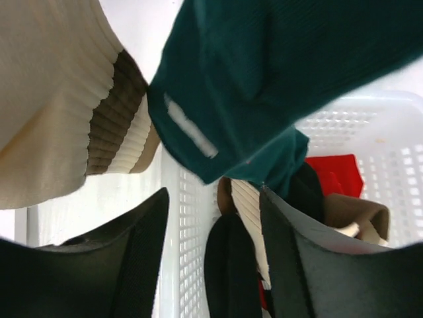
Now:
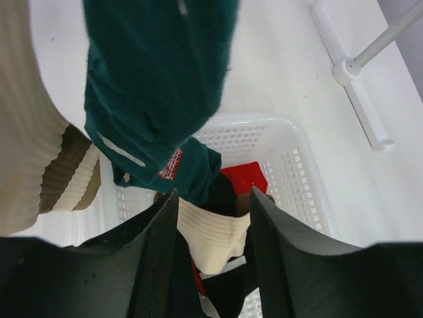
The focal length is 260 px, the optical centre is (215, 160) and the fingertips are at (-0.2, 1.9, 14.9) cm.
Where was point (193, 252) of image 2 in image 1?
[259, 254]
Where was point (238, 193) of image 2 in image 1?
[326, 193]
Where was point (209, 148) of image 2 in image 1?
[297, 130]
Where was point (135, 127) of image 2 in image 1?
[233, 59]
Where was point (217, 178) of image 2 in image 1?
[301, 169]
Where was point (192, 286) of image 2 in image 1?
[256, 299]
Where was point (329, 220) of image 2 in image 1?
out of view
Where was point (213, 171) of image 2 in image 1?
[297, 159]
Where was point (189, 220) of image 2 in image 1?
[259, 215]
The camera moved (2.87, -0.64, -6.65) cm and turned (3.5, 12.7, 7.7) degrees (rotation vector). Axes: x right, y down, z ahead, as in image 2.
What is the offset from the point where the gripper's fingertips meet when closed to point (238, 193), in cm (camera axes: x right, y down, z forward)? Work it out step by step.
In image 1: (326, 193)
Lens distortion: small
Corrected for the turn = (326, 193) rotated by (-3.5, -12.7, -7.7) degrees = (268, 196)
Disparity in x = 268 - 238 = 30 px
Pixels from centre = 268 - 215 = 53 px
Depth = (focal length · move right - pixels from centre · move ahead) / disparity = (260 · 2.87 - 53 · (-6.65)) / 30 = (746.2 - (-352.45)) / 30 = 1098.65 / 30 = 36.6 cm
Right of the camera = (x - centre x) · depth / focal length = (238 - 215) · 36.6 / 260 = 3.2 cm
Down from the camera = (y - centre y) · depth / focal length = (193 - 160) · 36.6 / 260 = 4.6 cm
Offset = (right, down, depth) - fingertips = (3.2, 4.6, 36.6) - (-0.2, 1.9, 14.9) = (3.4, 2.7, 21.7) cm
Between the fingers? no
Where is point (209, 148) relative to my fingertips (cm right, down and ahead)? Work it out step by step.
In image 1: (297, 130)
Lens distortion: small
Corrected for the turn = (297, 130) rotated by (-3.5, -12.7, -7.7) degrees = (233, 140)
Disparity in x = 233 - 209 = 24 px
Pixels from centre = 233 - 215 = 18 px
Depth = (focal length · move right - pixels from centre · move ahead) / disparity = (260 · 2.87 - 18 · (-6.65)) / 24 = (746.2 - (-119.7)) / 24 = 865.9 / 24 = 36.1 cm
Right of the camera = (x - centre x) · depth / focal length = (209 - 215) · 36.1 / 260 = -0.8 cm
Down from the camera = (y - centre y) · depth / focal length = (148 - 160) · 36.1 / 260 = -1.7 cm
Offset = (right, down, depth) - fingertips = (-0.8, -1.7, 36.1) - (-0.2, 1.9, 14.9) = (-0.6, -3.6, 21.2) cm
Between the fingers? no
